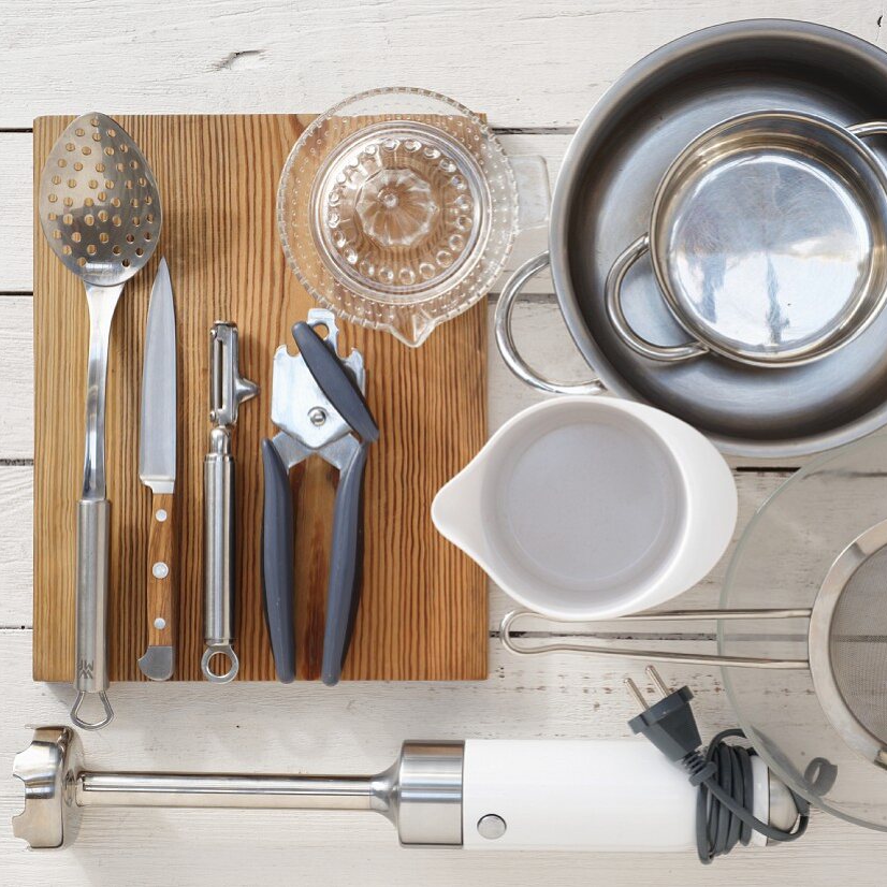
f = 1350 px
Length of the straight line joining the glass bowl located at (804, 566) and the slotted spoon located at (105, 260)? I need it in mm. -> 394 mm
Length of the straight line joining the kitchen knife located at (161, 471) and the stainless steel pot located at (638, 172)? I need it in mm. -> 292 mm
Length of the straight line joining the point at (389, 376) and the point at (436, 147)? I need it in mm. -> 123 mm
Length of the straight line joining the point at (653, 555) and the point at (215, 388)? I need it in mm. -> 251 mm
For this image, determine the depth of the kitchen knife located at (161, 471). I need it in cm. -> 70.1 cm
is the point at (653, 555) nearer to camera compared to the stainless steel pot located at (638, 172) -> Yes
